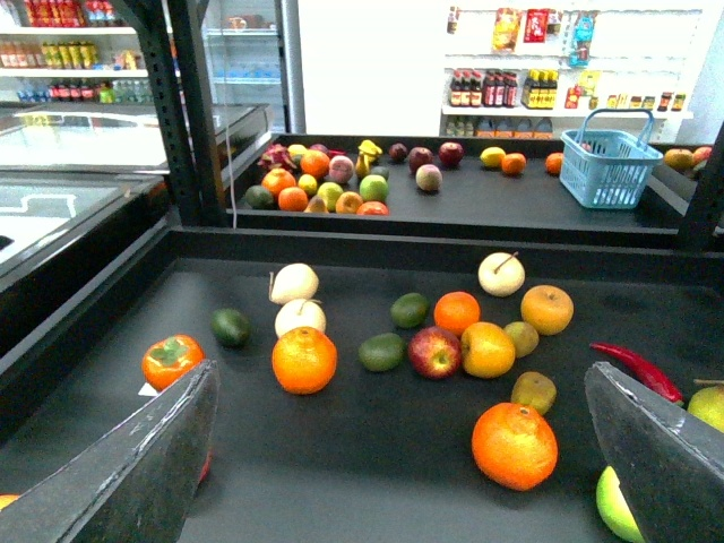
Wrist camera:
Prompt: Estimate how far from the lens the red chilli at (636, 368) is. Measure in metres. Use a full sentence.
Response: From the lens, the red chilli at (636, 368) is about 0.704 metres away.

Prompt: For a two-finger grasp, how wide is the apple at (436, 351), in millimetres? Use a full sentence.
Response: A grasp on the apple at (436, 351) requires a jaw opening of about 76 millimetres.

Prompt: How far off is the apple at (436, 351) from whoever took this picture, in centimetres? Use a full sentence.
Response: The apple at (436, 351) appears at a camera distance of 66.5 centimetres.

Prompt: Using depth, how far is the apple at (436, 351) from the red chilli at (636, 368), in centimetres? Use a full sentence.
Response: The distance of the apple at (436, 351) from the red chilli at (636, 368) is about 32.7 centimetres.

